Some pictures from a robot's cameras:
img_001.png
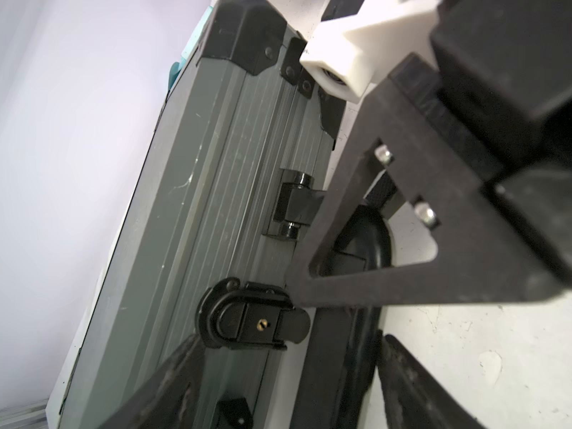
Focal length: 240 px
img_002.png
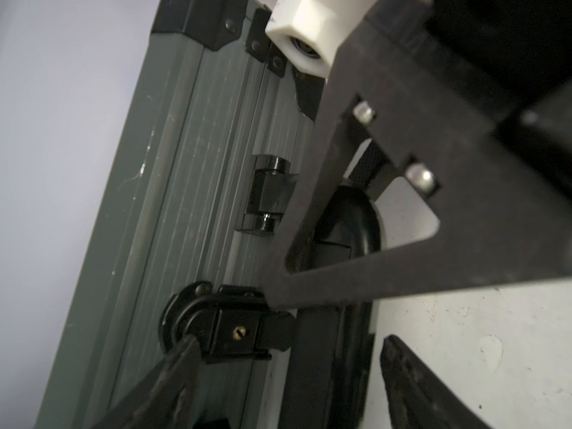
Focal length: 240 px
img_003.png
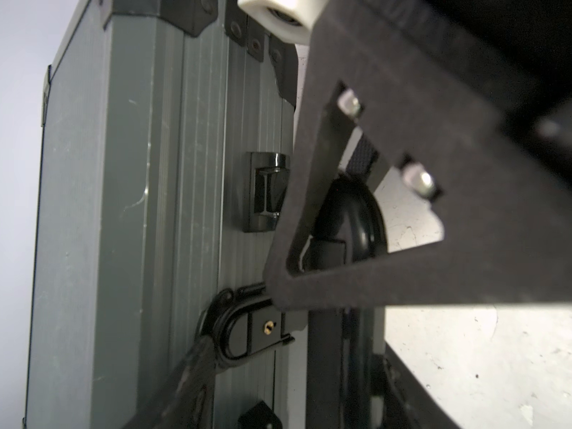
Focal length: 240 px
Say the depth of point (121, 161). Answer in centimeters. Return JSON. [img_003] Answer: {"estimate_cm": 8.5}
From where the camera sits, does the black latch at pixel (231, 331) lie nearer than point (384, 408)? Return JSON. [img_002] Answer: {"estimate": true}
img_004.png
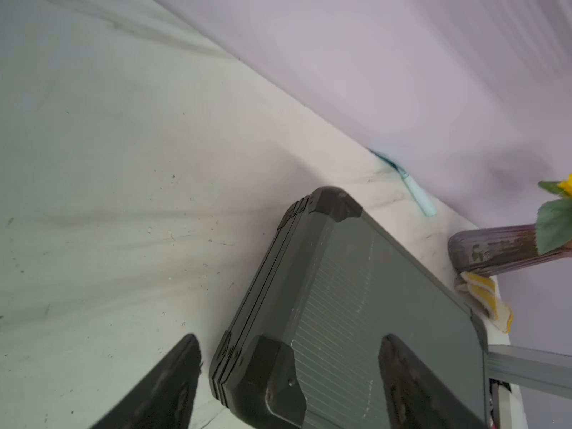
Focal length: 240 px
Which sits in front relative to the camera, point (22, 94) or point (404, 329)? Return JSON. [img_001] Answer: {"estimate": "point (404, 329)"}
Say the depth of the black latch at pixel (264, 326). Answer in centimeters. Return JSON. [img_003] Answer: {"estimate_cm": 10.2}
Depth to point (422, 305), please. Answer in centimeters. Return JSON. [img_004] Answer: {"estimate_cm": 27.9}
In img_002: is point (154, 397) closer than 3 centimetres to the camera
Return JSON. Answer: {"estimate": false}
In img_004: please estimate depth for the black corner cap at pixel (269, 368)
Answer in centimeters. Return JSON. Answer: {"estimate_cm": 17.4}
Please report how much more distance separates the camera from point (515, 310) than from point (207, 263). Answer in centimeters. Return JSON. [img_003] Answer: {"estimate_cm": 3.1}
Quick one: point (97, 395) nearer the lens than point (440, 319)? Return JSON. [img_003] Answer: {"estimate": true}
